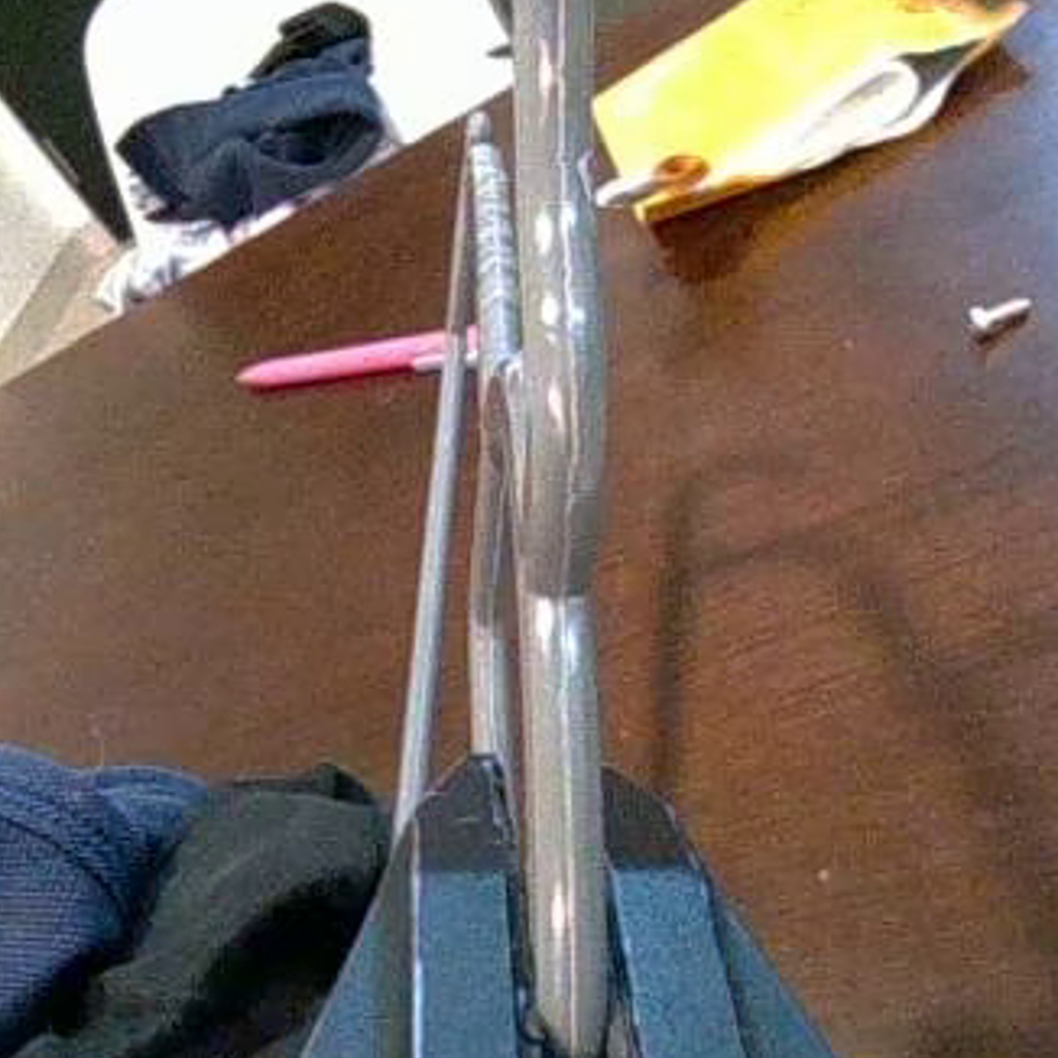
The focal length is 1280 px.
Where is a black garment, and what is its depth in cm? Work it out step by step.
Location: (232, 157)
Edges: (164, 202), (368, 64)
Size in the image = √((368 − 164)² + (202 − 64)²) = 246 px
Actual size ≈ 18.3 cm
Depth = focal length × actual size ÷ size in the image = 1280 × 18.3 ÷ 246 = 95.2 cm
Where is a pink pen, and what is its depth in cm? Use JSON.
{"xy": [303, 368], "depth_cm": 50.5}
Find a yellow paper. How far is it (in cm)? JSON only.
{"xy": [838, 60], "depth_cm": 42.5}
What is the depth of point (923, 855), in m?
0.227
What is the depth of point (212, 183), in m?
0.898
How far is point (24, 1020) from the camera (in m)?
0.204
